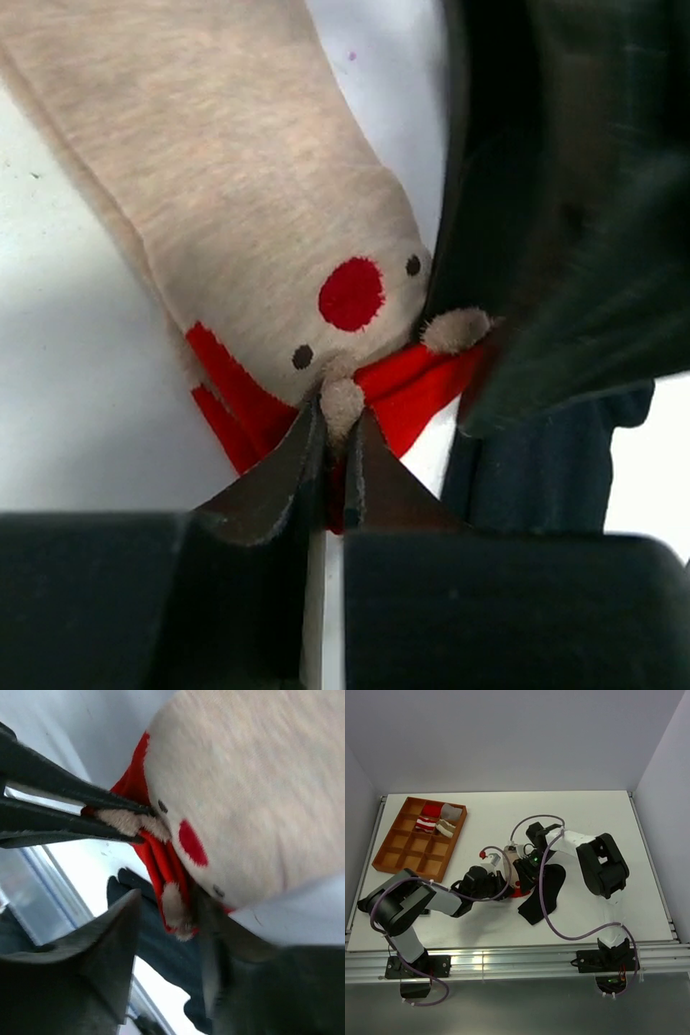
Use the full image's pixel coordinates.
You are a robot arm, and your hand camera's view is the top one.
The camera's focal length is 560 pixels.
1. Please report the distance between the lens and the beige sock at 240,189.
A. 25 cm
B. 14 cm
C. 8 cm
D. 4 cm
B.
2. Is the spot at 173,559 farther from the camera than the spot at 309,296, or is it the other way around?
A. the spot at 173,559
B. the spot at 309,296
B.
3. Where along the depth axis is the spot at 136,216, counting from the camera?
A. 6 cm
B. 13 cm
B.
